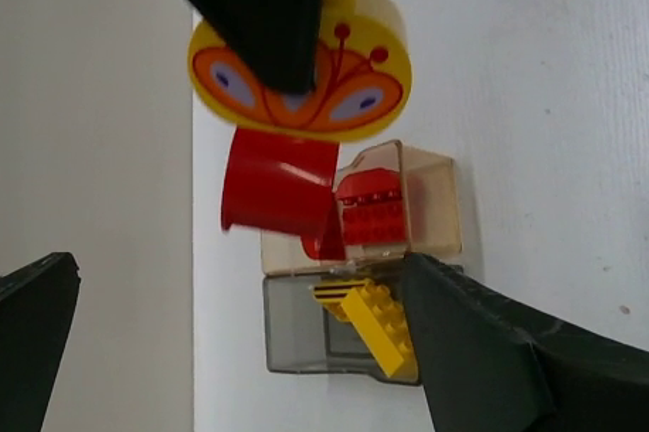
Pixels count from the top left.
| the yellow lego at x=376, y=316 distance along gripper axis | 9.5 cm |
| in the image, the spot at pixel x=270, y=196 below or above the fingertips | above |
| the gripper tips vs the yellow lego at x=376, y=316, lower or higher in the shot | higher |
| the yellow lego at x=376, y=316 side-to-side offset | right by 8.7 cm |
